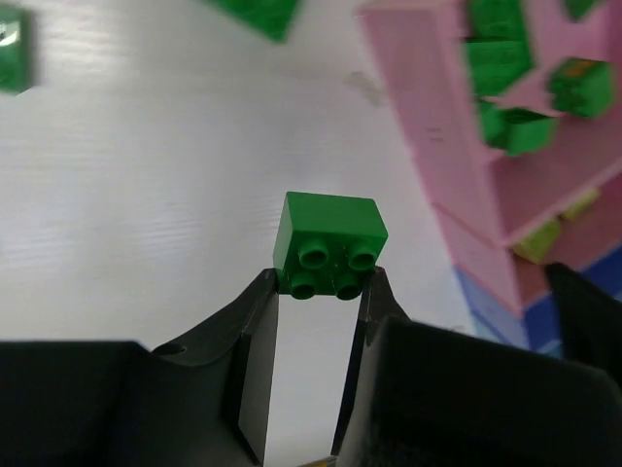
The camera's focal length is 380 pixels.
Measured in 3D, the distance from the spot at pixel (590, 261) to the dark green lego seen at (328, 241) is 25.0 centimeters.
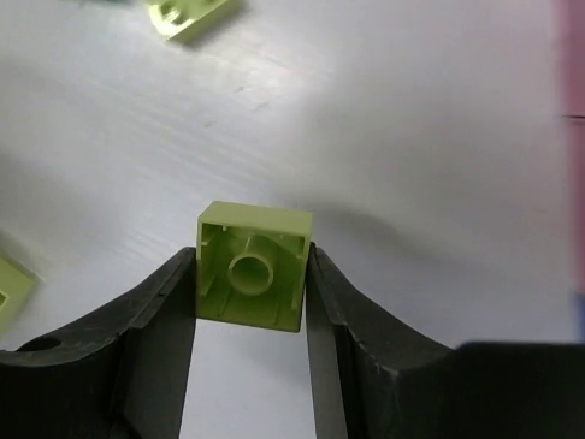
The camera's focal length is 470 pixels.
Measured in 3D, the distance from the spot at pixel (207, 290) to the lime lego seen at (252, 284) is 1.3 centimeters.
